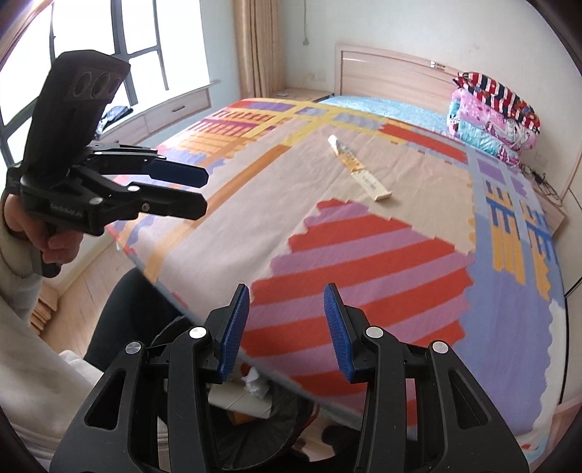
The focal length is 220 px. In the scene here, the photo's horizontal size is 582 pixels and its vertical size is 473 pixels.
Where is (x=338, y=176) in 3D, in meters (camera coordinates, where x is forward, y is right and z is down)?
(0.271, 0.061, -0.077)

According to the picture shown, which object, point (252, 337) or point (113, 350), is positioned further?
point (113, 350)

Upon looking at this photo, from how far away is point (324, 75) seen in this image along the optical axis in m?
1.694

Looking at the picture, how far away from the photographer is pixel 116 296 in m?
0.336

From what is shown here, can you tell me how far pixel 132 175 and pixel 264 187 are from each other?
282 mm

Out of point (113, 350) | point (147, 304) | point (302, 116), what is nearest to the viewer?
point (113, 350)

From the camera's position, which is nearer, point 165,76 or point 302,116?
point 302,116

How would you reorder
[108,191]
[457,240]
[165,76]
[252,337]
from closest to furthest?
[108,191] → [252,337] → [457,240] → [165,76]

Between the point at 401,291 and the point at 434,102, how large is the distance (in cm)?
192.6

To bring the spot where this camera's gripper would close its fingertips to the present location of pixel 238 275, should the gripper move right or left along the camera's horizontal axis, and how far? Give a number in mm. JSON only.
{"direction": "left", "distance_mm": 47}

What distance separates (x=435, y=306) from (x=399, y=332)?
42 millimetres

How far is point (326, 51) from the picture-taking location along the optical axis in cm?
149.7

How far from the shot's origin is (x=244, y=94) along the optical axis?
161.0 centimetres

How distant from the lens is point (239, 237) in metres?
0.218

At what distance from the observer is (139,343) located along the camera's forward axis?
2.52 inches

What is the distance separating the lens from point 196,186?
182mm

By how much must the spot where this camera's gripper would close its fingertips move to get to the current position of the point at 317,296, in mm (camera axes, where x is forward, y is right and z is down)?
(43, 20, 10)

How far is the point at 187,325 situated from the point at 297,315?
20.4 centimetres

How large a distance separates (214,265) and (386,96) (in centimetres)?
200.8

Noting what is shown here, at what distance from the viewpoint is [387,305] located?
0.160m

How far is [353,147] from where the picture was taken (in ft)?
1.047

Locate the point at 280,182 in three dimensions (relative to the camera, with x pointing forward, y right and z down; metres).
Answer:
(0.270, -0.013, -0.067)

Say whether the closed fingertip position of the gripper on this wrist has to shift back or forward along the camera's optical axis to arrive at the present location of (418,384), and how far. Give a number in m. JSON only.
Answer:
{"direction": "back", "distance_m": 0.069}

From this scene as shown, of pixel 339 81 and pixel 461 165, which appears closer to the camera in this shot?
pixel 461 165

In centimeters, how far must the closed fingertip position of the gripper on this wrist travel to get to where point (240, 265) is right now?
8.2

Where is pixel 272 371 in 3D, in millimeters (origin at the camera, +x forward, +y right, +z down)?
(151, -14, 104)

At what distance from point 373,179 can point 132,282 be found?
0.476 metres
